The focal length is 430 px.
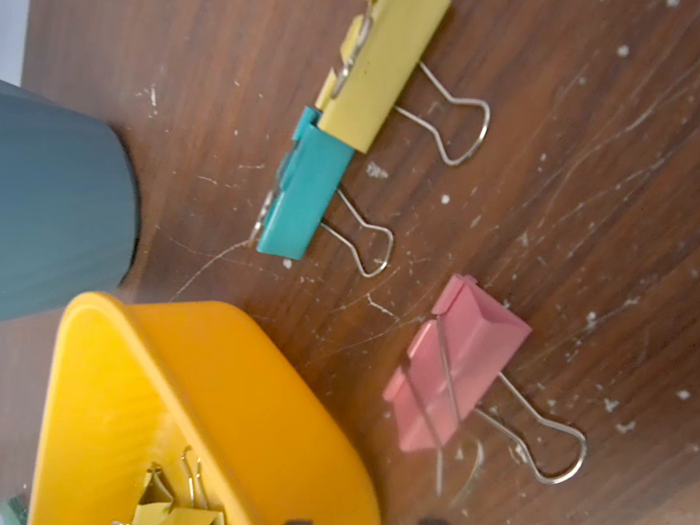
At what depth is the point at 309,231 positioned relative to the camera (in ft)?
0.58

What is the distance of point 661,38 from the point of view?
112 mm

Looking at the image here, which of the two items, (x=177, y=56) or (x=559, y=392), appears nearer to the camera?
(x=559, y=392)

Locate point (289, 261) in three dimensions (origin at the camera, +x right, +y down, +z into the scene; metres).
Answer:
(-0.027, 0.000, 0.195)

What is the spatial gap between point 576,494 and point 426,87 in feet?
0.43

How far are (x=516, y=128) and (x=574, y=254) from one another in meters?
0.04

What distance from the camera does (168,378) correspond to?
0.443 feet

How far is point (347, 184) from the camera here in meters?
0.17

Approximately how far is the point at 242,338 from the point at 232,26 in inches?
5.45

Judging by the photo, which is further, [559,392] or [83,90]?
[83,90]

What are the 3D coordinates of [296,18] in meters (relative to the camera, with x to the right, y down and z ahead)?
(-0.022, -0.094, 0.187)

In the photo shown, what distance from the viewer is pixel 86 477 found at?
25.2cm

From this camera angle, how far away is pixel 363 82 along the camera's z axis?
148 mm

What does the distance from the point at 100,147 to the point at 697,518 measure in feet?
0.98

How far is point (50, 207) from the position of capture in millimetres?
217

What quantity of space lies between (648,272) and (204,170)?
202 millimetres

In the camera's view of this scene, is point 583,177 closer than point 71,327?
Yes

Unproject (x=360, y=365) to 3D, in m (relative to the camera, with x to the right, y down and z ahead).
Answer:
(0.004, 0.040, 0.172)

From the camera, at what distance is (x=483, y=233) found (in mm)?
140

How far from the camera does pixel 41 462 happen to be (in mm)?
224

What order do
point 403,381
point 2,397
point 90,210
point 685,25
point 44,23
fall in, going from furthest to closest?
point 2,397, point 44,23, point 90,210, point 403,381, point 685,25

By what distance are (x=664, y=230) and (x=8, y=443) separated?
2.302ft

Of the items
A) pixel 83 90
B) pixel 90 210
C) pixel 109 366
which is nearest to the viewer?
pixel 109 366
